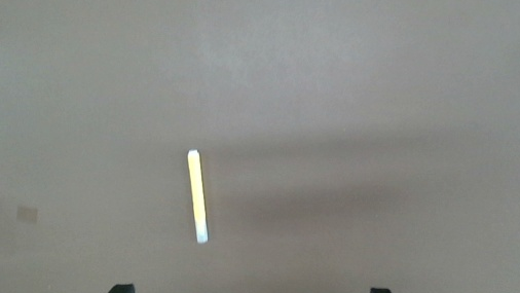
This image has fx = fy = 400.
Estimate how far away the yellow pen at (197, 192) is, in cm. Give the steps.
Real span ~ 13.8 cm
Endpoints: (193, 149), (202, 243)
Apparent span = sqrt((202 - 193)**2 + (243 - 149)**2) = 94 px
Distance = focal length * real span / apparent span = 400 * 13.8 / 94 = 58.7 cm
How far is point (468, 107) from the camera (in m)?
0.551
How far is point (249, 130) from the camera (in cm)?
56.0
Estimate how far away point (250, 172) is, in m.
0.568
